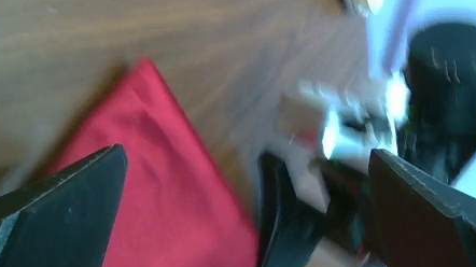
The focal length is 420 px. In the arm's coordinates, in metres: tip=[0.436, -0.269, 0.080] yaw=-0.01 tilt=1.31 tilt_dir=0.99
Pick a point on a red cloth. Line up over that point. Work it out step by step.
Red cloth: pixel (181, 255)
Where the gripper would land: (109, 151)
Offset right in the image ≈ 0.054 m
Offset up in the image ≈ -0.056 m
Image right, in the arm's axes = (cos(yaw), sin(yaw)) = (cos(-0.01), sin(-0.01)) = (1.000, -0.010)
Image up, in the arm's axes = (-sin(yaw), cos(yaw)) = (0.010, 1.000)
Move = offset right · image right + offset up · image up = 0.054 · (1.000, -0.010) + (-0.056) · (0.010, 1.000) = (0.053, -0.057) m
Goal = tip + move = (0.436, -0.269) + (0.053, -0.057) = (0.489, -0.326) m
Length of the move = √(0.053² + (-0.057)²) = 0.078 m
Lined up already (within 0.02 m)? 0.078 ≥ 0.02, so no
